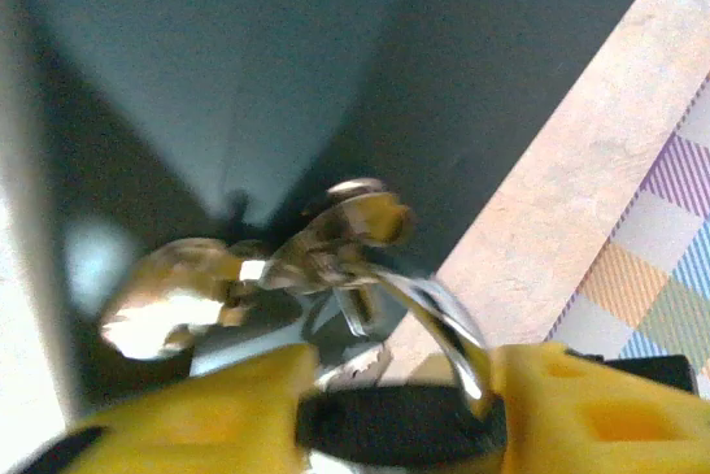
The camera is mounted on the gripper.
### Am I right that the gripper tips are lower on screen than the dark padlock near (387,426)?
no

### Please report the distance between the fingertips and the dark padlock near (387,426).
1.4 centimetres

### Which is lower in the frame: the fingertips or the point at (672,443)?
the point at (672,443)

